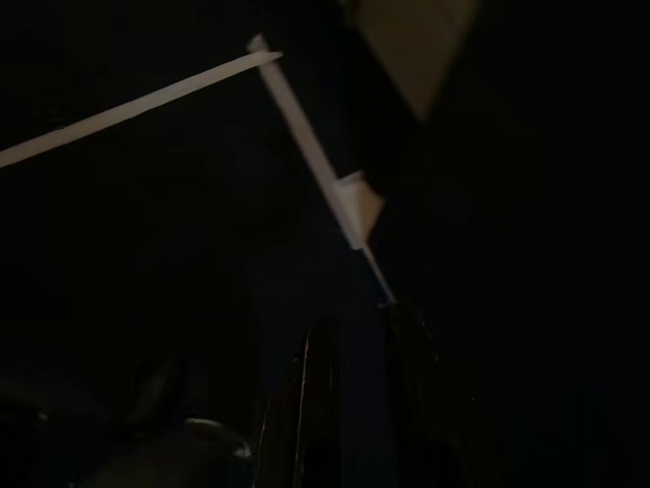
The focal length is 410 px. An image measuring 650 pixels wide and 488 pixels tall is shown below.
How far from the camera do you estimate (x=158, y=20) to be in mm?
778

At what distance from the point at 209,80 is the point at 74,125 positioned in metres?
0.252

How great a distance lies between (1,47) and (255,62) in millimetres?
486

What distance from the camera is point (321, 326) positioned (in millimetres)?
93

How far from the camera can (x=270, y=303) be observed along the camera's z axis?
0.673 meters

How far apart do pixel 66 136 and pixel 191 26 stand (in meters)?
0.305

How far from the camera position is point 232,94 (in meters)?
0.741

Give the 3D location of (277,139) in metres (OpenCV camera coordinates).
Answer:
(-0.085, -0.176, 0.727)

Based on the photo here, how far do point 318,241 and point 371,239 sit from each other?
0.090 m

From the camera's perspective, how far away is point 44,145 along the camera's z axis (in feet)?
2.335

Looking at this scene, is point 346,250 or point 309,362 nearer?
point 309,362

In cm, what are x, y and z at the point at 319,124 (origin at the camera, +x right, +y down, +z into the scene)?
(-1.1, -20.7, 73.9)

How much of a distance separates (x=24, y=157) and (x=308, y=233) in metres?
0.508

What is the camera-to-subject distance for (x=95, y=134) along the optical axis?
0.721m

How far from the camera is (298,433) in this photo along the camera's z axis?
67 millimetres

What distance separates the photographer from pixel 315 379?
7.7cm

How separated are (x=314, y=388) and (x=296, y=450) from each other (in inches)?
0.49

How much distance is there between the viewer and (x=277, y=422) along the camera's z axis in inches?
2.73

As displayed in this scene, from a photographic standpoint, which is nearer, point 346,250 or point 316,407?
point 316,407

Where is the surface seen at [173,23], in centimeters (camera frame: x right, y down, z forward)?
(-29.0, -40.9, 77.4)
